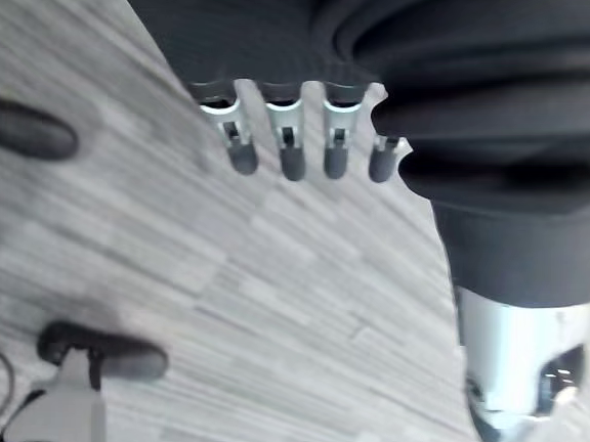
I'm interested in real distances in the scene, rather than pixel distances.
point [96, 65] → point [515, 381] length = 65.1 cm.
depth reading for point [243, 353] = 66.4 cm.
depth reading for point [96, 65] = 52.2 cm.
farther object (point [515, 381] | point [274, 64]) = Point [515, 381].
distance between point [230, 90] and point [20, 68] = 54.7 cm.
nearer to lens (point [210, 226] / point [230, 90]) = Point [230, 90].
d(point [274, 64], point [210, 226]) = 53.1 cm.
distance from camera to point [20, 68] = 48.6 cm.
